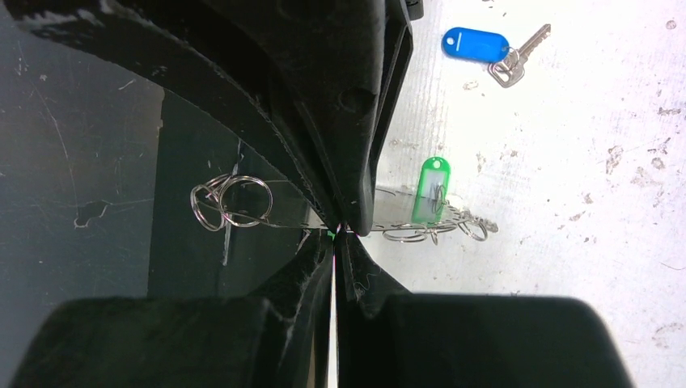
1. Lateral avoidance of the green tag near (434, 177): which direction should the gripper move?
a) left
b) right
a)
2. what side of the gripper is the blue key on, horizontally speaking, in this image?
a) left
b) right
b)
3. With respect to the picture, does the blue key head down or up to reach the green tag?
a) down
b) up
a)
